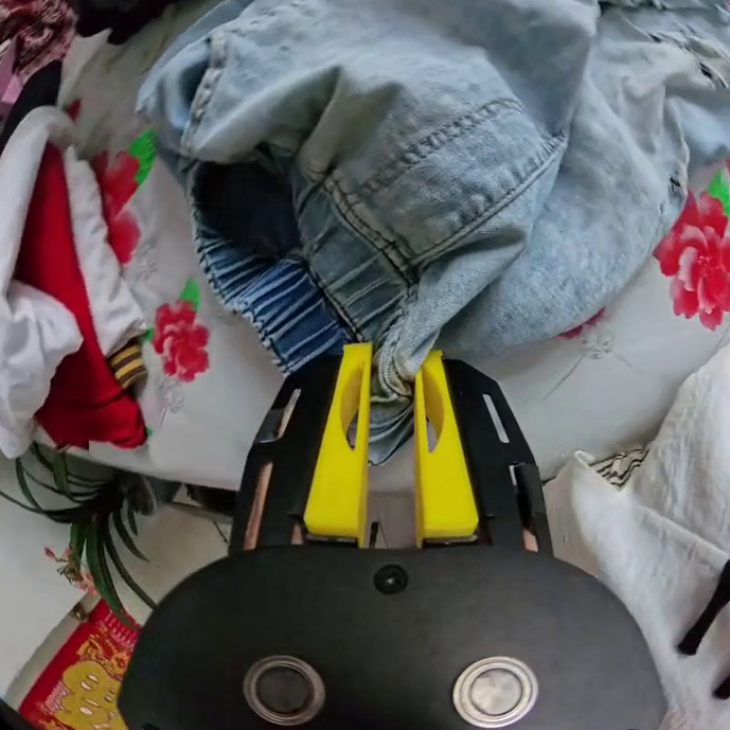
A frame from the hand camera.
Input: Please report the distance between the lens and the spot at pixel (476, 420). (in mm) Leave out the unit.
Output: 84
Input: Tell me how far into the scene the spot at pixel (314, 465) sits, measured from the camera. (in mm) Leave out the unit.
Output: 76
Input: What depth would a depth sensor at the camera report for the spot at pixel (206, 450) in mm? Leave out the unit.
Output: 246
